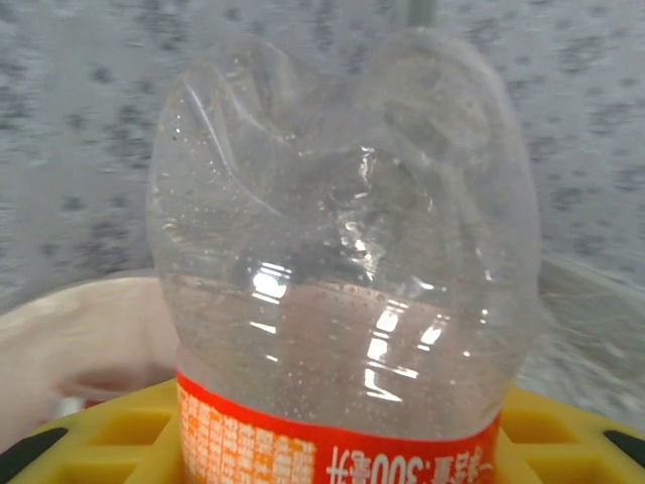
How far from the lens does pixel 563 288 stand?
1.922 ft

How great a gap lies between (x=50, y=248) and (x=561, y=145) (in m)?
0.582

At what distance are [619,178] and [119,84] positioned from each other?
57.6 centimetres

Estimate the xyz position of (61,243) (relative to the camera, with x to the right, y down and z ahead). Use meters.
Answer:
(-0.182, 0.001, 0.269)

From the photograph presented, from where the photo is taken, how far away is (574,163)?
20.92 inches

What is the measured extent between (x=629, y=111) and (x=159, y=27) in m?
0.504

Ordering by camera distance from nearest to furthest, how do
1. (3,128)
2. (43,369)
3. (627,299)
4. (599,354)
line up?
(3,128) < (43,369) < (599,354) < (627,299)

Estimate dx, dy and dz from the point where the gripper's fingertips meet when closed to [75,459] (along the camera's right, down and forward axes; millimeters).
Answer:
(-38, -3, -36)

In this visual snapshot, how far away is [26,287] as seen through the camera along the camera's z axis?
0.857 ft

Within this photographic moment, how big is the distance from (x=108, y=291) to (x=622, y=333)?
0.619m

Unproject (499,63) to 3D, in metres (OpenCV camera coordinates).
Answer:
(0.223, -0.233, 0.508)

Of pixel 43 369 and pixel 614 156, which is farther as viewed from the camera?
pixel 614 156

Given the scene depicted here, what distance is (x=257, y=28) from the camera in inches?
13.00

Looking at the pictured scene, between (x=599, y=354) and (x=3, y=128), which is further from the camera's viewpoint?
(x=599, y=354)

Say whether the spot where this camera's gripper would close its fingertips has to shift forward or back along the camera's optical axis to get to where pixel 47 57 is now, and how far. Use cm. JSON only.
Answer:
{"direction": "forward", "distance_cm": 12.6}

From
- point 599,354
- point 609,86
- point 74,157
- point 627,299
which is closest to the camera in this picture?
point 74,157

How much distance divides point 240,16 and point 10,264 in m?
0.242

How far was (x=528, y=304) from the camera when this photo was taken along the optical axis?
1.829ft

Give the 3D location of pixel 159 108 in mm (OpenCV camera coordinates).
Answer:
(-123, -98, 288)

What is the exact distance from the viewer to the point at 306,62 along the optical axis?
1.309 feet

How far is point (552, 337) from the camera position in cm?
53.6

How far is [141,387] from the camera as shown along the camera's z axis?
0.324m

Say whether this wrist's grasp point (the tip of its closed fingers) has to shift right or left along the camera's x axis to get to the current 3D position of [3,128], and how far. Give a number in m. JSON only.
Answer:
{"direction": "left", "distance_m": 0.180}

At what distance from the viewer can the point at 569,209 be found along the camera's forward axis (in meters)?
0.578

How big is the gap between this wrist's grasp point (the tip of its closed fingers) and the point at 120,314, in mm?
240

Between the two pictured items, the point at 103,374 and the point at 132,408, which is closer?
the point at 132,408

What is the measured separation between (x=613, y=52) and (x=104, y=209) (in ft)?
1.746
